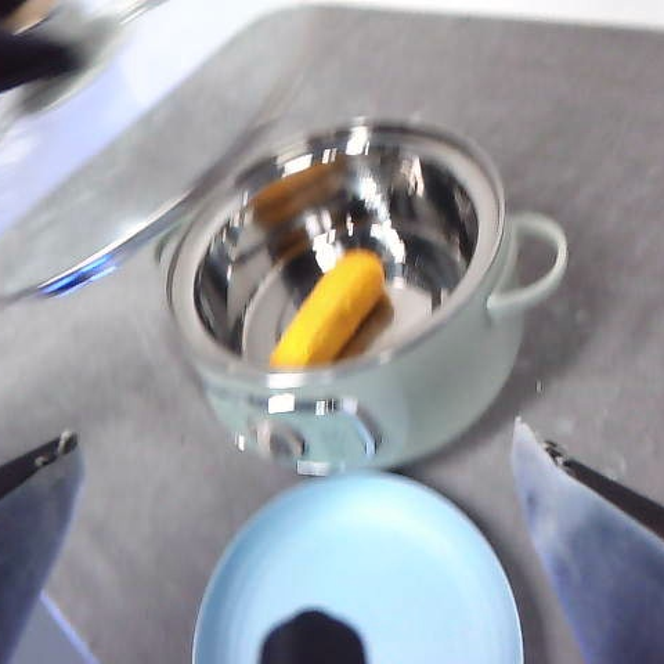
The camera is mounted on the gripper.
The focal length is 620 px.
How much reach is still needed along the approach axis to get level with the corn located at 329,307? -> 12.3 inches forward.
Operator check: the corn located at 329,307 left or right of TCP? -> Right, I think.
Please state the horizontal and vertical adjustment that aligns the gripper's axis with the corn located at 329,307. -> It's 0.8 inches right and 3.0 inches down.
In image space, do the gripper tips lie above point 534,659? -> Yes.
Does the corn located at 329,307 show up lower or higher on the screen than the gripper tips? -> The corn located at 329,307 is higher in the photo.
